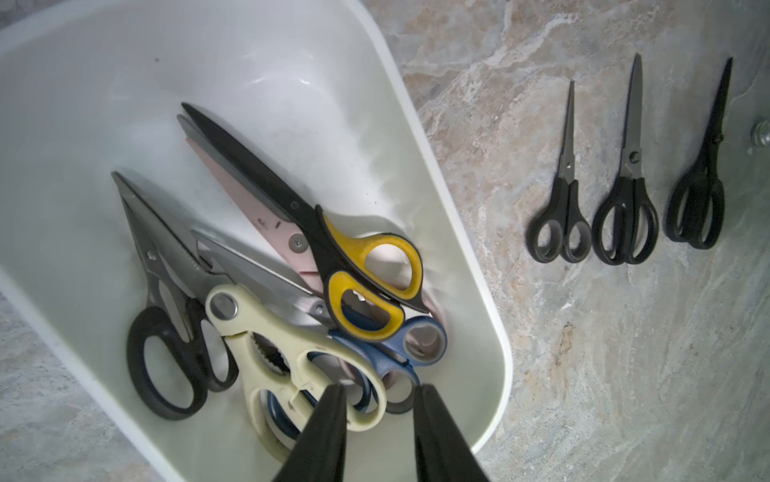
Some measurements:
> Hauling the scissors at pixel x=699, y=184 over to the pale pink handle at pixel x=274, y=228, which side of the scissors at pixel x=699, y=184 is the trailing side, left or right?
Right.
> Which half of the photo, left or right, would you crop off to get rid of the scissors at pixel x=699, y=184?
Right.
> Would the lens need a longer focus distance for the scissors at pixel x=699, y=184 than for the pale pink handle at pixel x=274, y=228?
Yes.
